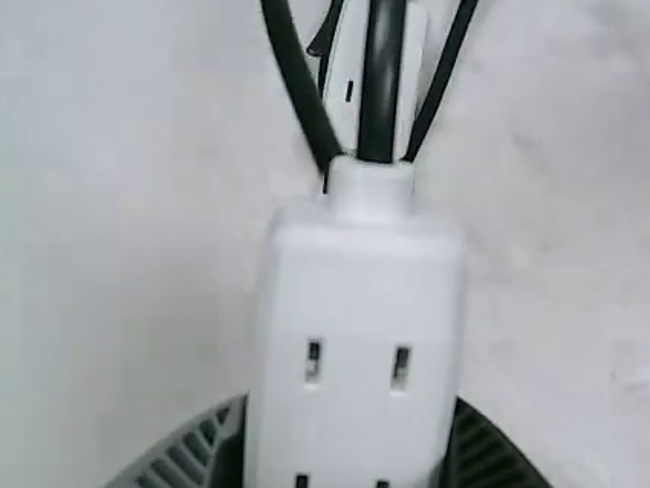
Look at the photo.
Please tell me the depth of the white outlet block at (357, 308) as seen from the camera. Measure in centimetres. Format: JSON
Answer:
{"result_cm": 10}
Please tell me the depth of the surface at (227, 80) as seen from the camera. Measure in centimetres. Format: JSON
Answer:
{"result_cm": 25}
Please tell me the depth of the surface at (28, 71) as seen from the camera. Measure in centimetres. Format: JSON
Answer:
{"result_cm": 27}
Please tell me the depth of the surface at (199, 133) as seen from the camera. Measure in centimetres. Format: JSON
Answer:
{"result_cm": 26}
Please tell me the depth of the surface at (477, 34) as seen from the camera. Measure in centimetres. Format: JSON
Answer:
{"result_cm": 22}
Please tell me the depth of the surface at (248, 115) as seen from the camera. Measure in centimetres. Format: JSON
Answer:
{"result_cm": 25}
